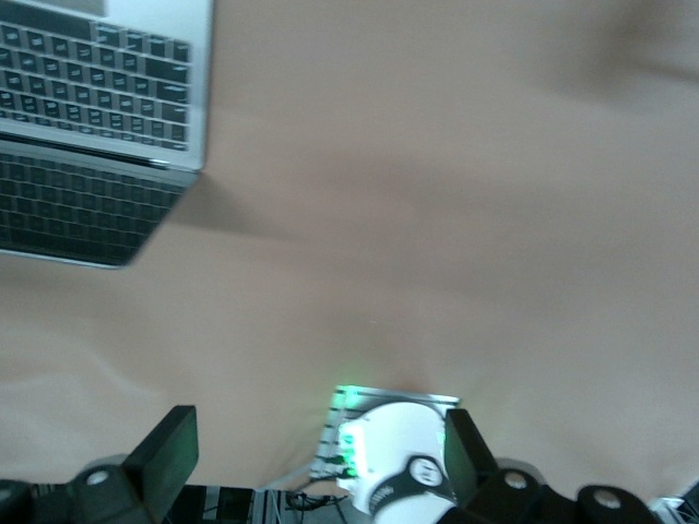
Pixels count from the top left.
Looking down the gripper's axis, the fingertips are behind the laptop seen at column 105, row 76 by 24.9 centimeters.
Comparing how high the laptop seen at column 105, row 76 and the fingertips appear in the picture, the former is higher.
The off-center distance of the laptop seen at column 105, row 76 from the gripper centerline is 21.4 centimeters to the left.
